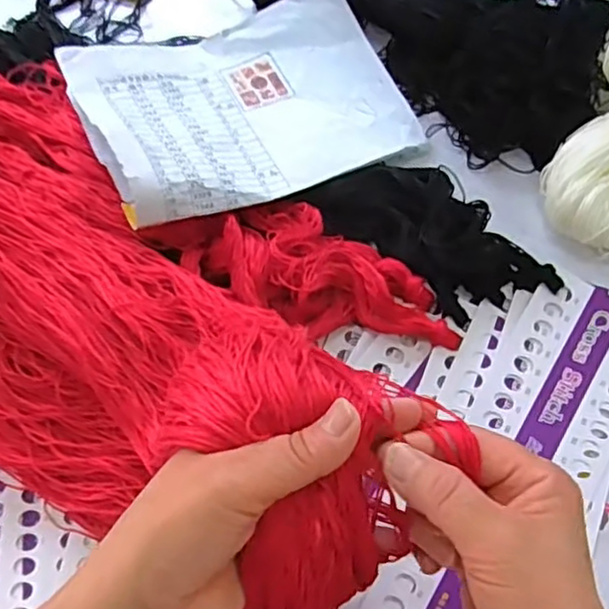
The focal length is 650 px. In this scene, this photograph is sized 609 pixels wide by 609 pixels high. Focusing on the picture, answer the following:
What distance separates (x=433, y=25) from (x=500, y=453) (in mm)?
328

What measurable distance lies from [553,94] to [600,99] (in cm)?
2.9

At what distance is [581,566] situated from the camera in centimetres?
22.4

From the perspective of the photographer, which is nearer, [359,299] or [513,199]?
[359,299]

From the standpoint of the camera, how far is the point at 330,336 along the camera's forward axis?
41.2cm

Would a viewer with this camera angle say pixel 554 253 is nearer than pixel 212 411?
No

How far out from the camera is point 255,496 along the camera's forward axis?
8.69 inches

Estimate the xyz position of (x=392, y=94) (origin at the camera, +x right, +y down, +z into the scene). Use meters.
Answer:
(0.063, -0.148, 0.468)

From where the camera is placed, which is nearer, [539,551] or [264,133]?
[539,551]

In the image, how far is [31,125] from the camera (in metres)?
0.467

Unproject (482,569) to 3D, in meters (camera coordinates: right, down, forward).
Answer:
(0.062, 0.093, 0.216)

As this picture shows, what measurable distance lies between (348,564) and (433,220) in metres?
0.240

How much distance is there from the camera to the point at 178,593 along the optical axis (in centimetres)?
21.9

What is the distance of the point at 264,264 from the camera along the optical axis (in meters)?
0.405

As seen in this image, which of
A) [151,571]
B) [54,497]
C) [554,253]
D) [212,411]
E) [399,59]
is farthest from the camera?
[399,59]

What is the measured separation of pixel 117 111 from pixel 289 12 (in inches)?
6.09

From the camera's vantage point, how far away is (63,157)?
0.457m

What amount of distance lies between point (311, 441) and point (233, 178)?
230 mm

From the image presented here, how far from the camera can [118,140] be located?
40.1 cm

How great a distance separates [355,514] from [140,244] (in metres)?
0.237

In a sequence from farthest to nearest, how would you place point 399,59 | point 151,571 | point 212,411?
point 399,59 → point 212,411 → point 151,571

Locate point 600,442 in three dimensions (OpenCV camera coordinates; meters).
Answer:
(0.175, 0.082, 0.367)

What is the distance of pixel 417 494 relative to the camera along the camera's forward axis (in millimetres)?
230
